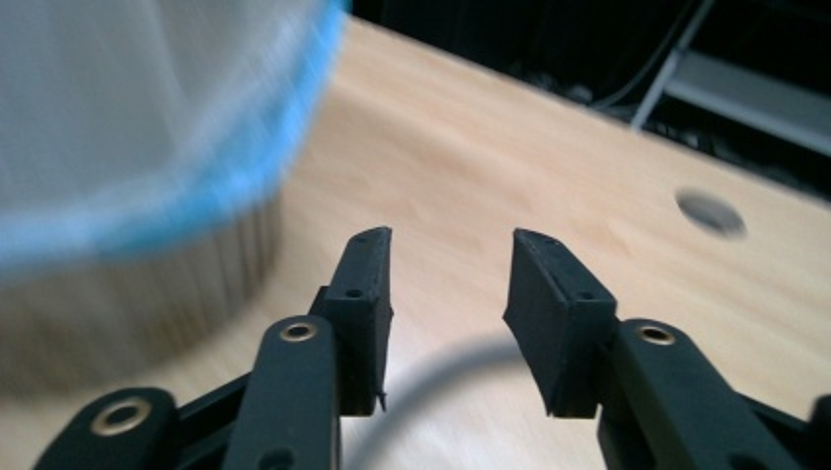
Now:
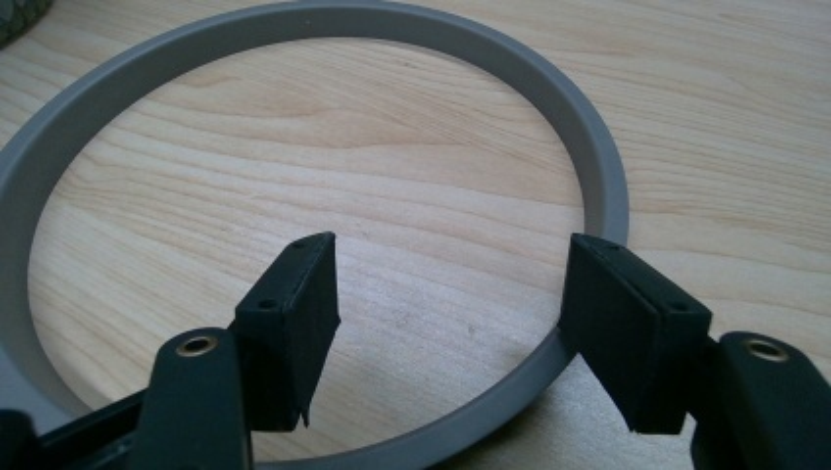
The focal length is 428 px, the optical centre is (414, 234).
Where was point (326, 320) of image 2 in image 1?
on the gripper
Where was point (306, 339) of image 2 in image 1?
on the gripper
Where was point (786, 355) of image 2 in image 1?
on the gripper
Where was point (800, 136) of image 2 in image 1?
out of view
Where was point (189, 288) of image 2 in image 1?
out of view
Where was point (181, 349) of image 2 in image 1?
on the gripper
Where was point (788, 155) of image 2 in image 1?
out of view
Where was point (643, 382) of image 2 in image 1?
on the gripper
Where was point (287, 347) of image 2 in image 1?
on the gripper
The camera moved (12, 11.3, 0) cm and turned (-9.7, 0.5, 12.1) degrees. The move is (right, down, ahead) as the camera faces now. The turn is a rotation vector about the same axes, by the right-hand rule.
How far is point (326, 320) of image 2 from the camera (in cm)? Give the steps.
Match in image 1: it moves with the camera, so can't triangulate
Depth ≈ 8.9 cm
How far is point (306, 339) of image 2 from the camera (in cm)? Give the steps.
Match in image 1: it moves with the camera, so can't triangulate
Depth ≈ 7.5 cm
